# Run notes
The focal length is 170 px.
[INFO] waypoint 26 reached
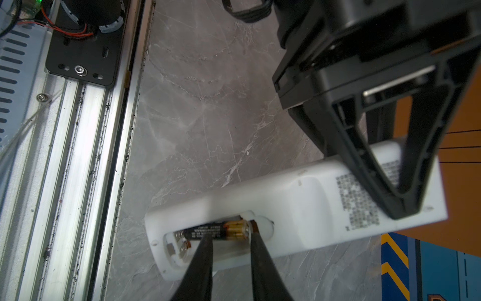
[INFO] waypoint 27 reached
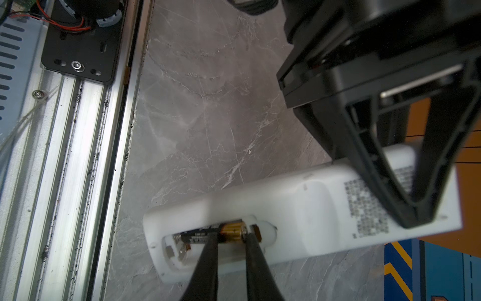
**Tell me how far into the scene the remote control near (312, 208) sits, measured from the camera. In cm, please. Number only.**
9.4

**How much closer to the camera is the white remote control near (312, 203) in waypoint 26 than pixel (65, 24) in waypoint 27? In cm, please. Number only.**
10.8

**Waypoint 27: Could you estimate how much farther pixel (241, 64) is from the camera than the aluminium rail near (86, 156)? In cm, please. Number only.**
10.8

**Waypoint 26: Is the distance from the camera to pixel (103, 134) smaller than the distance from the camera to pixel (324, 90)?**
No.

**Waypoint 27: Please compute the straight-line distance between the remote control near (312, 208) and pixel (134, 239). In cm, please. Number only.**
24.8

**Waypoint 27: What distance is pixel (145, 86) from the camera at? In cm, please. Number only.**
25.2

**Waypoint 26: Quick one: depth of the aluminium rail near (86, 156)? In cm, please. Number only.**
22.5

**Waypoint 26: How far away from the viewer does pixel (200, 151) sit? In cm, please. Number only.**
29.1

